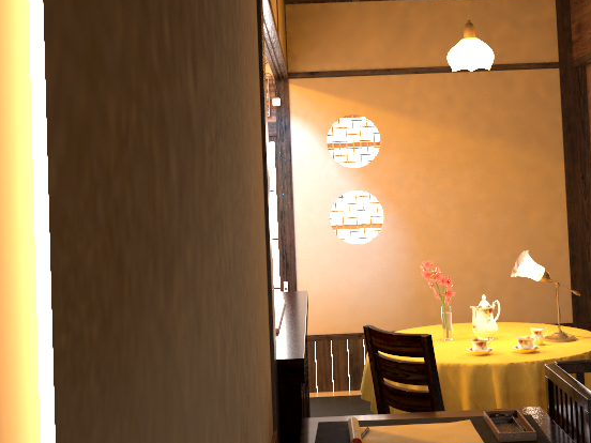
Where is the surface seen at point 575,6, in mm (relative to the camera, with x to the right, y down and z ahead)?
(2174, -1661, 7172)

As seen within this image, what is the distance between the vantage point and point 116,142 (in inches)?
35.1

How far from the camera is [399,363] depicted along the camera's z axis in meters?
4.28

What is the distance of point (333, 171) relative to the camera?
7.42 meters

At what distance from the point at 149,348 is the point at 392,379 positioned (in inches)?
135

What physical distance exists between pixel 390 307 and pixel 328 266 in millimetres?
577

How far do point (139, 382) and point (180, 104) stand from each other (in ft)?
1.58

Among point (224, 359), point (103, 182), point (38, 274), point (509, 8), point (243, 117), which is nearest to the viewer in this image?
point (103, 182)

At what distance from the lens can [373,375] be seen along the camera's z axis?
451 centimetres

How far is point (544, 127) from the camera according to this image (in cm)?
737

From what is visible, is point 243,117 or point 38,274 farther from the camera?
point 38,274

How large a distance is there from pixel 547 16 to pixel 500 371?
143 inches

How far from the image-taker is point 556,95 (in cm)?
736

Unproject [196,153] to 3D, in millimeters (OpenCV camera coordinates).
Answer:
(-156, -107, 1498)

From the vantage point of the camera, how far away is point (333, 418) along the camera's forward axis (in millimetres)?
3530

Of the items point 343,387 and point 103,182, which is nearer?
point 103,182

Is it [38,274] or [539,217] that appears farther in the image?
[539,217]

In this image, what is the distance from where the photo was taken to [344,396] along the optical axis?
7292 mm

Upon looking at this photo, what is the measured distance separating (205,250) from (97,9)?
78cm

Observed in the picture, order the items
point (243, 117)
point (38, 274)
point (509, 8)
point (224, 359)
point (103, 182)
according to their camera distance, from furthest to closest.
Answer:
point (509, 8), point (38, 274), point (243, 117), point (224, 359), point (103, 182)

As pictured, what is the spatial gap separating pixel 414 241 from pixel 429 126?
35.6 inches

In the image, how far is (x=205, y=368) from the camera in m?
1.53

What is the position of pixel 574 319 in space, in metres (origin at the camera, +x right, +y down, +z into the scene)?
(2.18, 0.76, 7.43)
